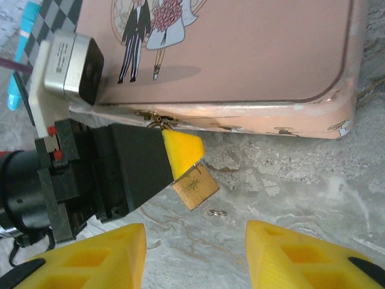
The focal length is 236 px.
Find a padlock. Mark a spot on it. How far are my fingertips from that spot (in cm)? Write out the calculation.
Where the fingertips would meet: at (195, 233), depth ≈ 9.3 cm
Padlock: at (195, 187), depth ≈ 17.8 cm
Forward = object depth − fingertip depth = 17.8 − 9.3 = 8.5 cm
Right of the fingertips ≈ 0.1 cm
Down from the fingertips ≈ -0.3 cm
Total distance = √(forward² + right² + down²) = √(8.5² + 0.1² + (-0.3)²) = 8.5 cm
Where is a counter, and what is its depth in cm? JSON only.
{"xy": [313, 192], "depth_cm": 17.7}
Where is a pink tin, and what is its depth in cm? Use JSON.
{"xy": [241, 54], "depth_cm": 12.5}
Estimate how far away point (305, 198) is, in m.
0.180
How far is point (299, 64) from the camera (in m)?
0.107
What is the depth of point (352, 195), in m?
0.163
